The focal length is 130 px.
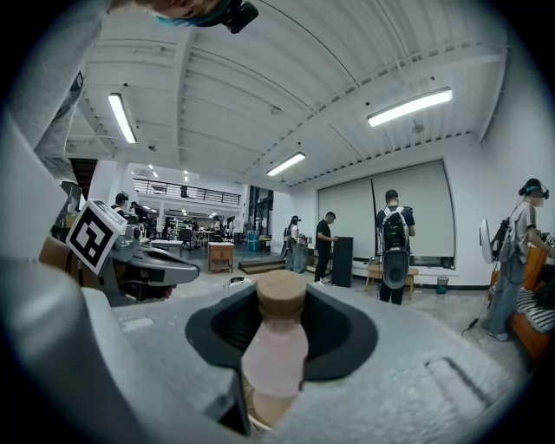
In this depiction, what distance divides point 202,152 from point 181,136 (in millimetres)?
602

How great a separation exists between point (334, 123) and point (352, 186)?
81.10 inches

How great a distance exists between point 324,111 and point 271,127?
95.4cm

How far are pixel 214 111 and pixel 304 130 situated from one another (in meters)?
1.569

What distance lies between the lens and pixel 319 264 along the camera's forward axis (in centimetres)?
277.7

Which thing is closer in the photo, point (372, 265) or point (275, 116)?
point (275, 116)

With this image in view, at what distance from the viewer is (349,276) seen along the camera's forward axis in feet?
8.061

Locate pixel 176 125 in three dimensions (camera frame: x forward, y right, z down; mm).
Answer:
(1490, -1700, -1508)

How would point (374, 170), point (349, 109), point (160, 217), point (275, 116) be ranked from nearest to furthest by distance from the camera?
point (349, 109) → point (275, 116) → point (374, 170) → point (160, 217)

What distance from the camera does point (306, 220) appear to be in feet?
14.644

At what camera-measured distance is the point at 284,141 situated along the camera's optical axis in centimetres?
241.9

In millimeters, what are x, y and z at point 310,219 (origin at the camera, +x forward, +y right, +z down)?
(4318, 997, 54)

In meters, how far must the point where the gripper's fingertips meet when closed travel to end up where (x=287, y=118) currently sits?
2.440

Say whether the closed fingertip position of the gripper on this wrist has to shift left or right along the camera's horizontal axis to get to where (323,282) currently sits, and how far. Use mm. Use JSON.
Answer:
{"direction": "right", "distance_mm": 963}

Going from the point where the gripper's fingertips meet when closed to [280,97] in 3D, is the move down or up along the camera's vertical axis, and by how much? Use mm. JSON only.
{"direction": "up", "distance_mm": 1749}

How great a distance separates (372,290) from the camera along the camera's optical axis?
80.68 inches

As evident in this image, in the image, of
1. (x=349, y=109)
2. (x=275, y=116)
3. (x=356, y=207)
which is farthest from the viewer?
(x=356, y=207)

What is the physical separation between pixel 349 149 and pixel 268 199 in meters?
3.790

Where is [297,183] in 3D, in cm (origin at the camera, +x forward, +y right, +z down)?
(482.9, 62.8, -132.9)

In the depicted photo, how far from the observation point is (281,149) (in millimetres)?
2703

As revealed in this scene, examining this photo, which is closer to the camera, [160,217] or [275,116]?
[275,116]

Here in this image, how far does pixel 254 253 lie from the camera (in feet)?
16.610

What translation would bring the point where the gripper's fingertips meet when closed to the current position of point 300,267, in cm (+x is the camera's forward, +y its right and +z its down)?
(350.4, 56.1, 138.1)

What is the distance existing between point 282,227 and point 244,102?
4.531 metres

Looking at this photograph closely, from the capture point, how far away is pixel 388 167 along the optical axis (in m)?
2.438

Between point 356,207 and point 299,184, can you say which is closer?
point 356,207

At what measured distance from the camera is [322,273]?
275.8 centimetres
